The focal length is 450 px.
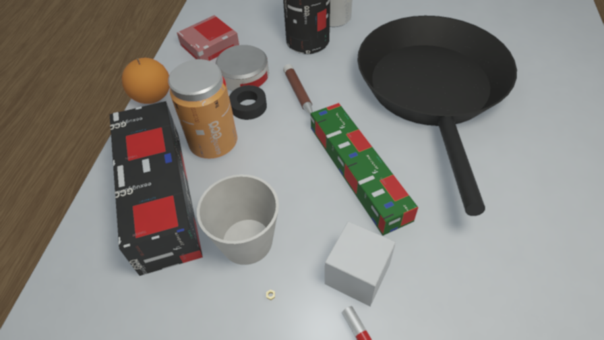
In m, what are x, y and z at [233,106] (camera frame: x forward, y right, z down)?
(0.681, -0.104, -0.096)

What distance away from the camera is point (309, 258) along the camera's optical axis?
543 mm

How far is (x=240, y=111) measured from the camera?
67.7 cm

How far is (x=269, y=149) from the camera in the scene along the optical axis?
2.138 feet

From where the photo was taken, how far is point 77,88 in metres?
1.91

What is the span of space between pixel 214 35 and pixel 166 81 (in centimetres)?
14.1

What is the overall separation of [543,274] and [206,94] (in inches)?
17.82

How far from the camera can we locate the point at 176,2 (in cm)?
229.6

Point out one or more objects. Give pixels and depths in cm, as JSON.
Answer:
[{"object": "battery", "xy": [355, 324], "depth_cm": 47.9}, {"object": "box", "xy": [207, 38], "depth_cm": 77.2}]

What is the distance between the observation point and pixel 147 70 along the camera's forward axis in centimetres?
67.2

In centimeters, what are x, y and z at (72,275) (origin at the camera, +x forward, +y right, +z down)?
(54.0, -27.6, 12.7)

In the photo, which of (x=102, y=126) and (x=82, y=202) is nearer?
(x=82, y=202)

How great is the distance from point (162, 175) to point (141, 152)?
4.8 centimetres

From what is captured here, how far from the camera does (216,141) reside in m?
0.61

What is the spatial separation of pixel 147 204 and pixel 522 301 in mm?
439

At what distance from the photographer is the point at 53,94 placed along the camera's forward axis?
1.90m

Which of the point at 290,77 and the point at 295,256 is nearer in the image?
the point at 295,256

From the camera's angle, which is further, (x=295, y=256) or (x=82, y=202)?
(x=82, y=202)
